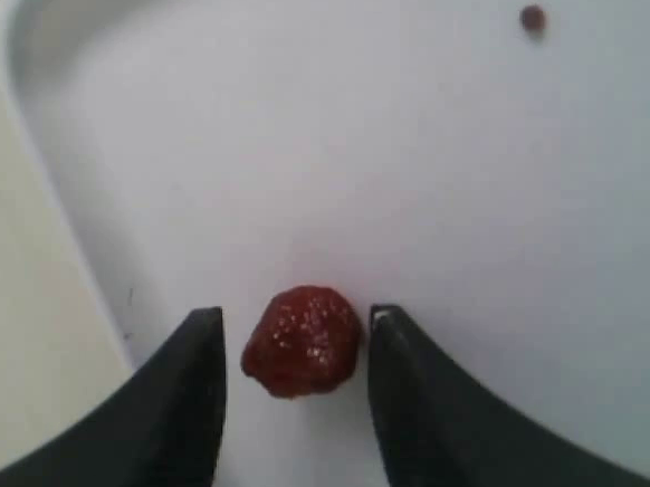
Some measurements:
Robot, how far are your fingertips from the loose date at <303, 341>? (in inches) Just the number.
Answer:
0.1
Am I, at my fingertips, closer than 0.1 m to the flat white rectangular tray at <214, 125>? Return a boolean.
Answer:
true
